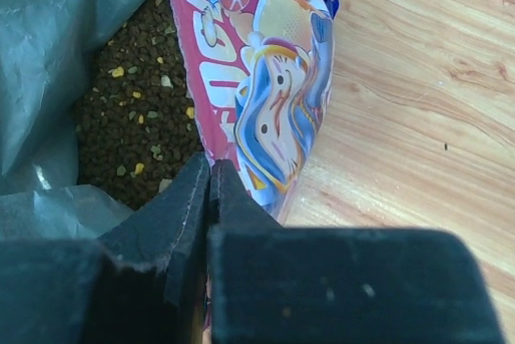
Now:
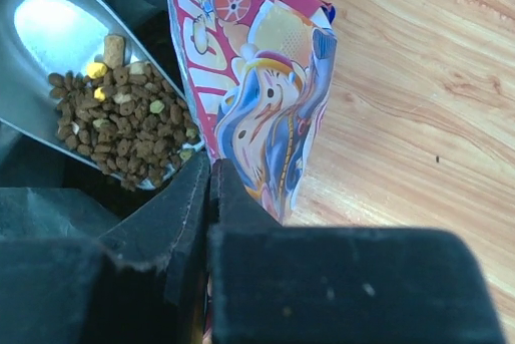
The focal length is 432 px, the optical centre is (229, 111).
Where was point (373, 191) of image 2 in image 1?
[382, 180]
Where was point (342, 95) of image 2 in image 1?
[347, 86]
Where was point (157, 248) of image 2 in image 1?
on the gripper
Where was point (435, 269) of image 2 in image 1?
on the gripper
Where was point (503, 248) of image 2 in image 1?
out of view
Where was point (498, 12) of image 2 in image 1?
out of view
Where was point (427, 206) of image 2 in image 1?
[437, 194]
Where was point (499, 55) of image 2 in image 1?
[503, 41]
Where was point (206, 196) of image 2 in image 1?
on the gripper
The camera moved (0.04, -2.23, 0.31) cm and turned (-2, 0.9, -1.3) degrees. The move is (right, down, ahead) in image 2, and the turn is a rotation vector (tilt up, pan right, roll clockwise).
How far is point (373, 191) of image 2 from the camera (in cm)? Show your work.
In image 1: (382, 180)
Lens distortion: small
Corrected for the turn = (382, 180) rotated by (2, -0.9, 1.3) degrees = (372, 168)
Parallax in y = 168 - 191 = -23 px
Pixels from centre = 168 - 111 = 57 px
Depth = (focal length · move down - pixels from centre · move ahead) / parallax = (432 · (-2.23) - 57 · 0.31) / (-23) = (-963.36 - 17.67) / (-23) = -981.03 / (-23) = 42.7 cm
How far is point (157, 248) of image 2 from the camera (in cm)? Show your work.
In image 1: it moves with the camera, so can't triangulate
Depth ≈ 7.3 cm
